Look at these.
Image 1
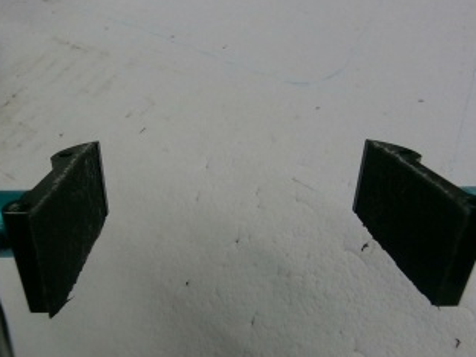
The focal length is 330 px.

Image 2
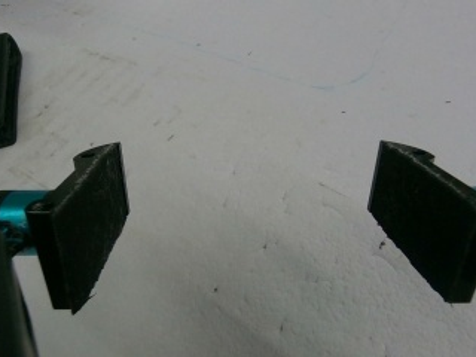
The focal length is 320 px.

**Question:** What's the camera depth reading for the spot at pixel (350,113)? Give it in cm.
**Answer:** about 18.6 centimetres

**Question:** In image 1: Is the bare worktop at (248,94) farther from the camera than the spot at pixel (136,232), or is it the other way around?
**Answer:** the bare worktop at (248,94)

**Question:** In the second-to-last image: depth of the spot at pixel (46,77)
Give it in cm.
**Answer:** about 19.6 centimetres

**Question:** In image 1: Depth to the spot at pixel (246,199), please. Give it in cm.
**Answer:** about 15.6 centimetres

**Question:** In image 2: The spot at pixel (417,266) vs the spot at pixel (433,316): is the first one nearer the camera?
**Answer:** yes

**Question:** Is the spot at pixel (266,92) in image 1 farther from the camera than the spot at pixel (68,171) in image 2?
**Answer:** yes

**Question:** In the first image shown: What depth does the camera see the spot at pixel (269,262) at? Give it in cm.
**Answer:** about 13.9 centimetres

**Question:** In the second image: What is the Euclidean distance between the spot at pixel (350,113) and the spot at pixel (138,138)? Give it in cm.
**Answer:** about 12.0 centimetres

